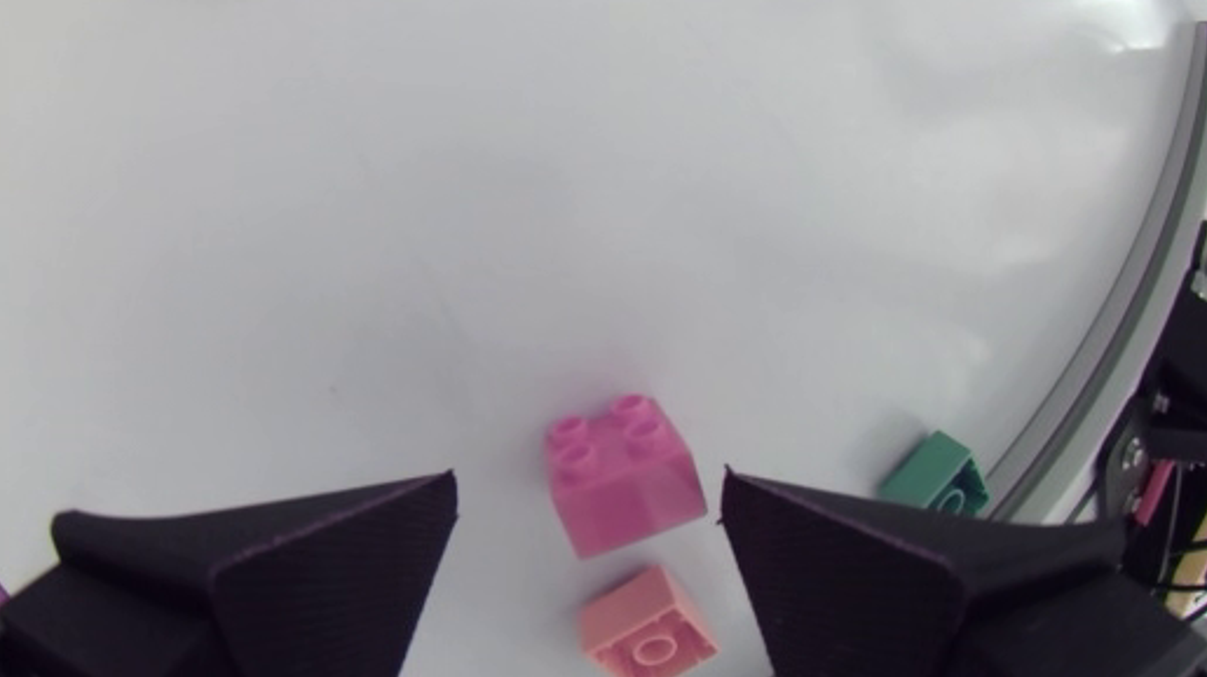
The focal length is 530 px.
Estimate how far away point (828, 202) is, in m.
0.131
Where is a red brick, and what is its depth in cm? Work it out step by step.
Location: (626, 472)
Endpoints: (552, 498), (688, 446)
Span in the image = sqrt((688 - 552)^2 + (498 - 446)^2) = 146 px
Actual span ≈ 3.1 cm
Distance from the camera = focal length * actual span / span in the image = 530 * 3.1 / 146 = 11.3 cm
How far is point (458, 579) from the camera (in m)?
0.147
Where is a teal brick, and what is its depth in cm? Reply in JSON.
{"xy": [936, 472], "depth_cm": 14.1}
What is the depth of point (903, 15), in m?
0.117
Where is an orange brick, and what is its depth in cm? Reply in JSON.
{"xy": [648, 626], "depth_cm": 14.0}
